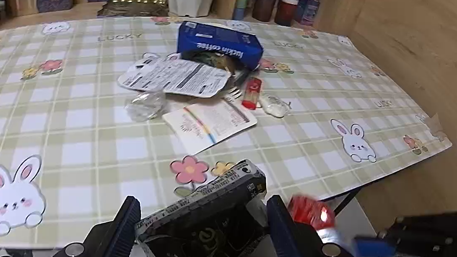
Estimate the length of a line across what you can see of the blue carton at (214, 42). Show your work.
Physical span ≈ 14.4 cm
Opposite edges: (178, 34), (262, 54)
Span in the image = √((262 - 178)² + (54 - 34)²) = 86 px
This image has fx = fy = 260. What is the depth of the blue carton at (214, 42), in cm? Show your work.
Distance from the camera = focal length × physical span / span in the image = 260 × 14.4 / 86 = 43.5 cm
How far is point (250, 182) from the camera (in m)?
0.10
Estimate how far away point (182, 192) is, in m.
0.26
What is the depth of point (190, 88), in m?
0.34
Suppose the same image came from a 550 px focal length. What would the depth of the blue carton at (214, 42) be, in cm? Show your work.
Distance from the camera = focal length × physical span / span in the image = 550 × 14.4 / 86 = 92.1 cm
